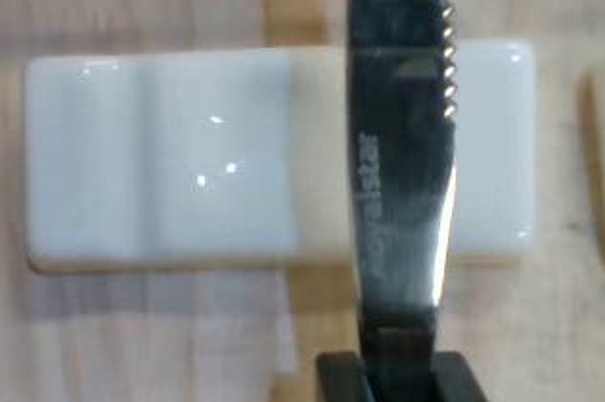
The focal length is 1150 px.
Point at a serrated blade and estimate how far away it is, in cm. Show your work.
Position in the image: (399, 69)
Opposite edges: (346, 68), (450, 66)
Apparent size = √((450 - 346)² + (68 - 66)²) = 104 px
Actual size ≈ 1.5 cm
Depth = focal length × actual size / apparent size = 1150 × 1.5 / 104 = 16.6 cm
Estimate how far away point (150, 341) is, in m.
0.252
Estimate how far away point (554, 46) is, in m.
0.248
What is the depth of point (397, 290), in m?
0.173
